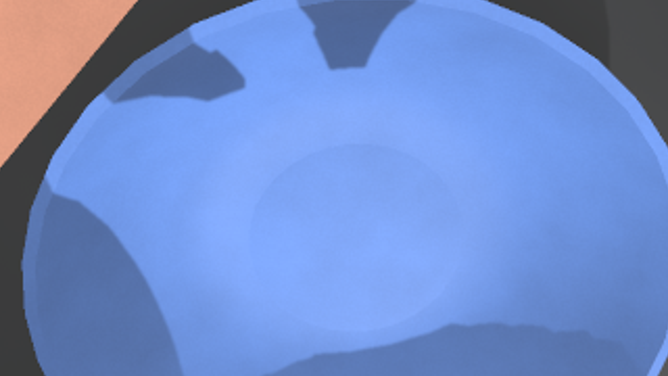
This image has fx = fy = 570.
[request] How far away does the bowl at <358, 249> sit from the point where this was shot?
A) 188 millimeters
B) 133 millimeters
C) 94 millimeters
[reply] A) 188 millimeters
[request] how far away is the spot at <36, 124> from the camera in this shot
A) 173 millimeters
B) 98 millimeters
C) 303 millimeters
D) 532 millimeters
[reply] A) 173 millimeters
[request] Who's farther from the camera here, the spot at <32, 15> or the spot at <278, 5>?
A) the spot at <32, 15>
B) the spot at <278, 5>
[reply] A) the spot at <32, 15>
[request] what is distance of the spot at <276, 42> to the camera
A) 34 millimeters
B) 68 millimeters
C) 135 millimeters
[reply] C) 135 millimeters
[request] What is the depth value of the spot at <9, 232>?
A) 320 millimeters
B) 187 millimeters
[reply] B) 187 millimeters
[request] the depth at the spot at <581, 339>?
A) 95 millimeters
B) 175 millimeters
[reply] B) 175 millimeters
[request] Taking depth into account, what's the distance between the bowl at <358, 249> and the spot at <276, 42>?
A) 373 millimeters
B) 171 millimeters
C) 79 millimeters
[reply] C) 79 millimeters
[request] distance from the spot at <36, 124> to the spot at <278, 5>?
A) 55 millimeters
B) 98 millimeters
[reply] B) 98 millimeters
